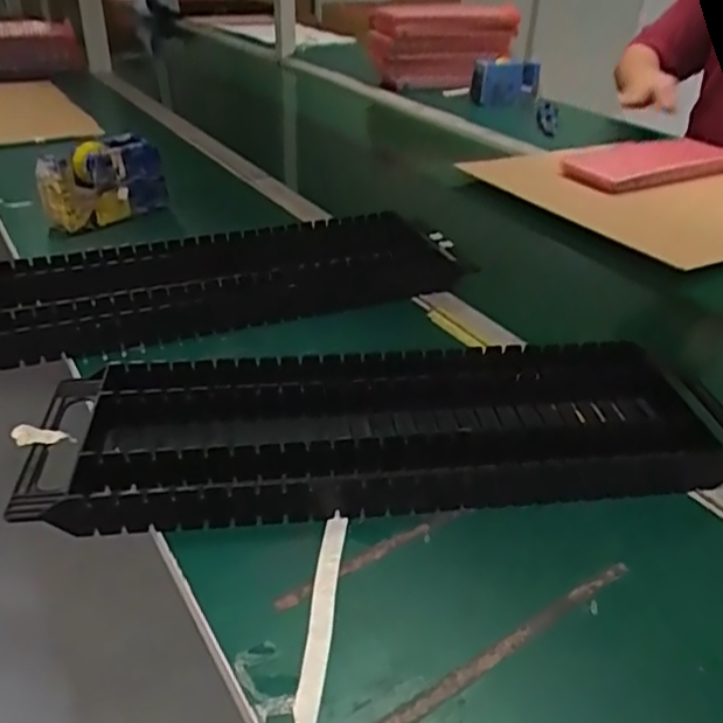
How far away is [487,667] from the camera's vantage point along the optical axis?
1.122 feet

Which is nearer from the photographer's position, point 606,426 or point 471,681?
point 471,681

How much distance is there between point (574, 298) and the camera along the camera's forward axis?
124.0 centimetres

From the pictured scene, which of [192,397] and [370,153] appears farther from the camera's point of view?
[370,153]

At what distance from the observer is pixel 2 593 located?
1.243 meters

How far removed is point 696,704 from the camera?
1.130ft

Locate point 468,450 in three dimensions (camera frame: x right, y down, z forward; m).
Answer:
(0.067, 0.055, 0.433)

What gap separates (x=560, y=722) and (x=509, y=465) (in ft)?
0.469

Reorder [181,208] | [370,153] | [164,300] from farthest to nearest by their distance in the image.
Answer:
[370,153] > [181,208] > [164,300]

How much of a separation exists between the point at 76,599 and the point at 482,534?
104.9cm

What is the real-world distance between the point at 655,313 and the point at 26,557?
1.201 metres

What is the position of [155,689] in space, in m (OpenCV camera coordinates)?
(-0.363, 0.580, 1.229)

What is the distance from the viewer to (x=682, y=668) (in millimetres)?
351

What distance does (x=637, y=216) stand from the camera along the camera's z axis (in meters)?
1.062

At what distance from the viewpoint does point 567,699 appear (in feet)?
1.132

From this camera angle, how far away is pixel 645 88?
1069mm

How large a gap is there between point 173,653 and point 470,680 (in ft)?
3.407

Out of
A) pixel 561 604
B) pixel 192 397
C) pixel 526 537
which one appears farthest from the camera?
pixel 192 397

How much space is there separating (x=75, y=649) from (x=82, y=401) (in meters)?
0.946

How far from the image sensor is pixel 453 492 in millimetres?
423

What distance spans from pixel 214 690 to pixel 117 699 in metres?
0.170

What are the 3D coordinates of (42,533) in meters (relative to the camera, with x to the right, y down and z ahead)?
(-0.559, 0.301, 1.222)

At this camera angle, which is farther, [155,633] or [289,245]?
[155,633]
